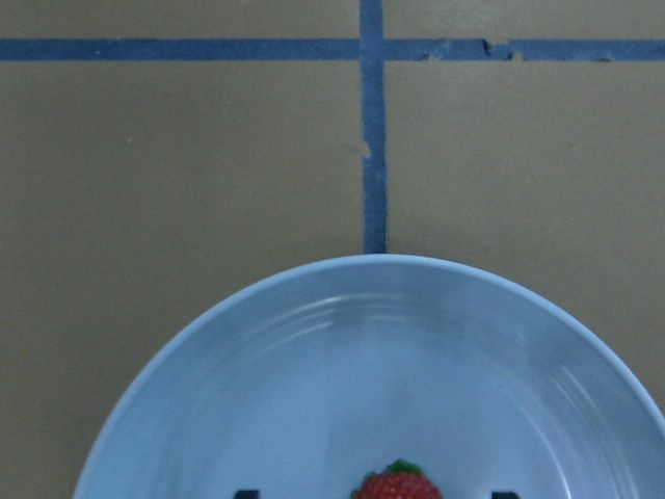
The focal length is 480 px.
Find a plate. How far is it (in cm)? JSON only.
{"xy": [344, 355], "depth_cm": 17.7}
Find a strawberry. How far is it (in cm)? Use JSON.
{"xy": [396, 484], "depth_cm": 16.5}
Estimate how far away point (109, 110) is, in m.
0.19
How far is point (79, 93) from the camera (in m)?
0.20
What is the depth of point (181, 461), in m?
0.17
